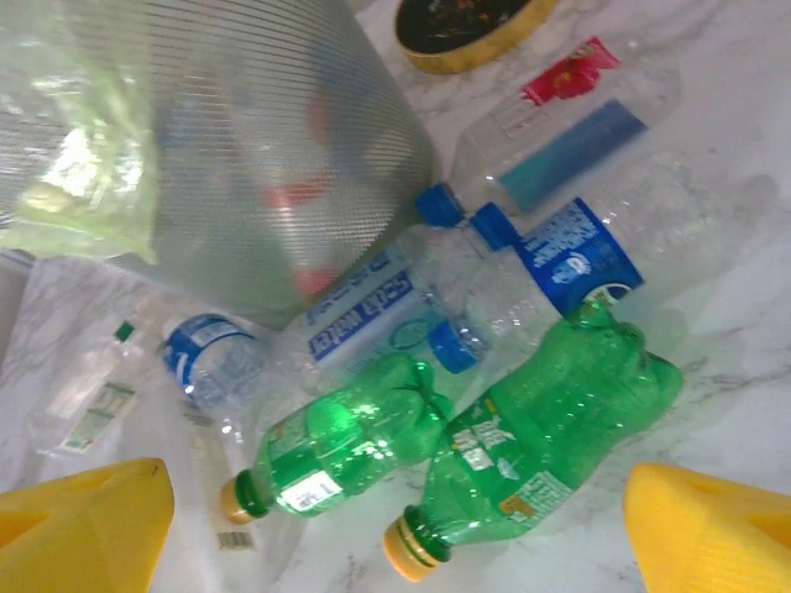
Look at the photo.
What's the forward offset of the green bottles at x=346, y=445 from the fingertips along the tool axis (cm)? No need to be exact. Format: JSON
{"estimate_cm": 14}
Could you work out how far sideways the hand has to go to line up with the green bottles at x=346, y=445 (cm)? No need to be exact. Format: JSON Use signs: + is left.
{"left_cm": 3}
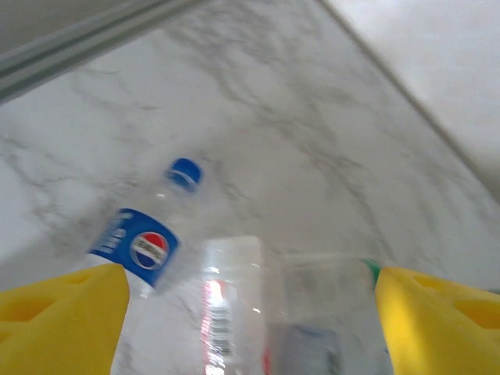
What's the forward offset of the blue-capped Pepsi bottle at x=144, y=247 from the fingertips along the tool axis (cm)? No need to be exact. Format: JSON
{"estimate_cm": 10}
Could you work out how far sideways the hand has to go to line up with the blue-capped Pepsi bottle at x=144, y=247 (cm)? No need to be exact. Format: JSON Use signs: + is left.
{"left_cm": 8}
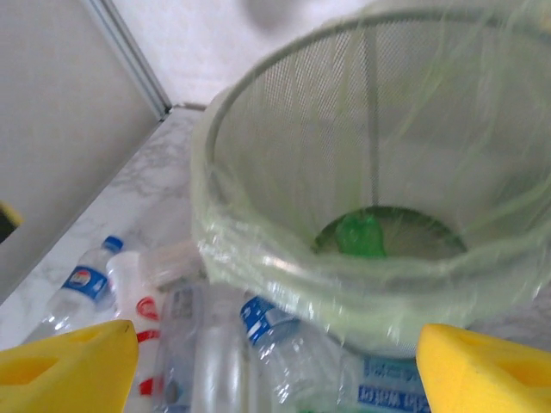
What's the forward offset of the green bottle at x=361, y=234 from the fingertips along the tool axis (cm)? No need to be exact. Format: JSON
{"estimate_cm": 35}
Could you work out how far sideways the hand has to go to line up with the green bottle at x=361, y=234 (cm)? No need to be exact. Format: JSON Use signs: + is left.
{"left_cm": -11}
